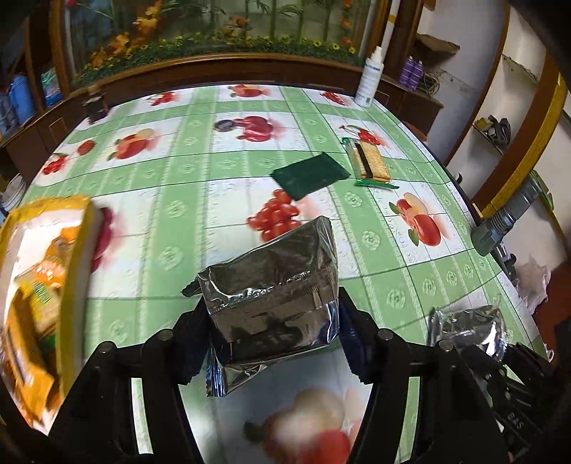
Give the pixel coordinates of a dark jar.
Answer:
[95,105]

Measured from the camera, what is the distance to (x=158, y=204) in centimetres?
21.8

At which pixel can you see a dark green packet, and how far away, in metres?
(309, 175), 0.254 metres

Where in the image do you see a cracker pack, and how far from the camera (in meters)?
[369, 162], 0.272 meters

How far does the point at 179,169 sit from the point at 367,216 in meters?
0.237

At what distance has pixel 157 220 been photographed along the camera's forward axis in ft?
0.676

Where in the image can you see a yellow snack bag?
(39, 286)

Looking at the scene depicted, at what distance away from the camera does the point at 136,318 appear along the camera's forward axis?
0.488 ft

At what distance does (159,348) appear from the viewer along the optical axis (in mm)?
66

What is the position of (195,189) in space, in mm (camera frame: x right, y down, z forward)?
(-90, -50, 235)

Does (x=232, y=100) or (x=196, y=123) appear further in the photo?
(x=232, y=100)

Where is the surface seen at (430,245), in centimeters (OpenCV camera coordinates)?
(19.5, 1.4, 22.7)

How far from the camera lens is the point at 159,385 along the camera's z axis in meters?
0.049

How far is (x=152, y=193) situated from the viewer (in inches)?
8.89

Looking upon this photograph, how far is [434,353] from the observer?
0.198ft

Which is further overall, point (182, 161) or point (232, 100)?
point (232, 100)

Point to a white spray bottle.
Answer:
(369, 79)

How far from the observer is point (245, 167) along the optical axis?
263mm

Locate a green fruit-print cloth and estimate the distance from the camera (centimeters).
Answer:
(200, 171), 25.3 centimeters

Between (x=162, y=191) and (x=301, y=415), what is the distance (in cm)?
26.1

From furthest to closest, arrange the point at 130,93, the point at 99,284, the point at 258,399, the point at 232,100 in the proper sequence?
1. the point at 130,93
2. the point at 232,100
3. the point at 99,284
4. the point at 258,399

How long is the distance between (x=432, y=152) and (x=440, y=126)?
4.248 feet

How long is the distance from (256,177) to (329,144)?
5.90 inches
